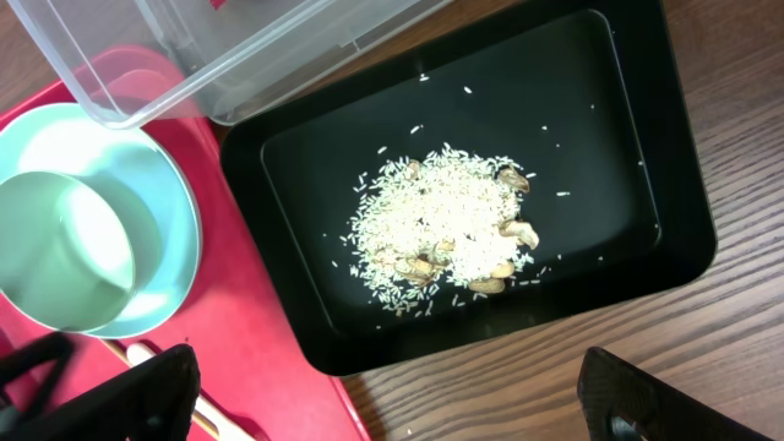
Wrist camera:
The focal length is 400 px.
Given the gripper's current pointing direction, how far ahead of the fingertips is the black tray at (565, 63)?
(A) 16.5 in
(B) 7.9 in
B
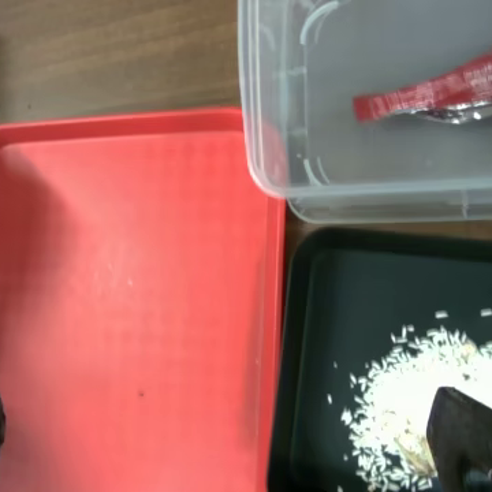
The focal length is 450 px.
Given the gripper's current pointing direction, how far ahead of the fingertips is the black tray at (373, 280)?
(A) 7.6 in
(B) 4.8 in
A
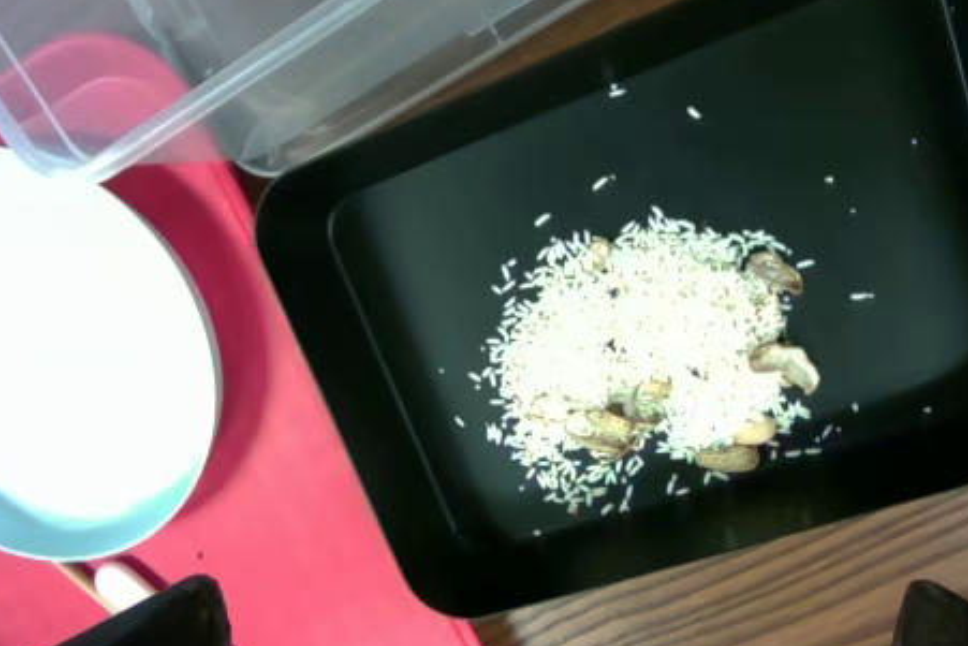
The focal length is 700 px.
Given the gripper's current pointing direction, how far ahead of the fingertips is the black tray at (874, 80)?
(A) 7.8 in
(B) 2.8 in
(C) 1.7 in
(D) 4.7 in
A
